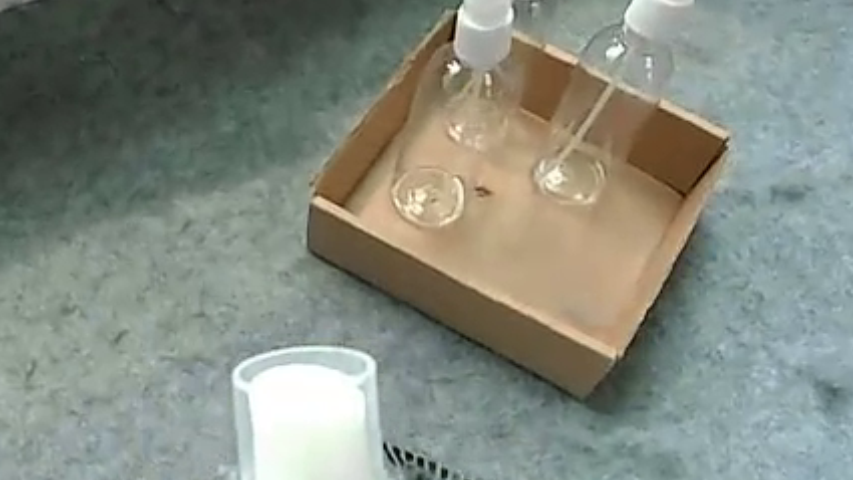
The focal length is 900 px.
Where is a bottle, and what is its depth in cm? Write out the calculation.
Location: (617, 85)
Opposite edges: (588, 40), (667, 80)
Span in pixels = √((667 − 588)² + (80 − 40)²) = 89 px
Physical span ≈ 3.9 cm
Depth = focal length × physical span ÷ span in pixels = 900 × 3.9 ÷ 89 = 39.4 cm
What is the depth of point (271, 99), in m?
0.49
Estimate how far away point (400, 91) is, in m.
0.46
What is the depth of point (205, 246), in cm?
44.5
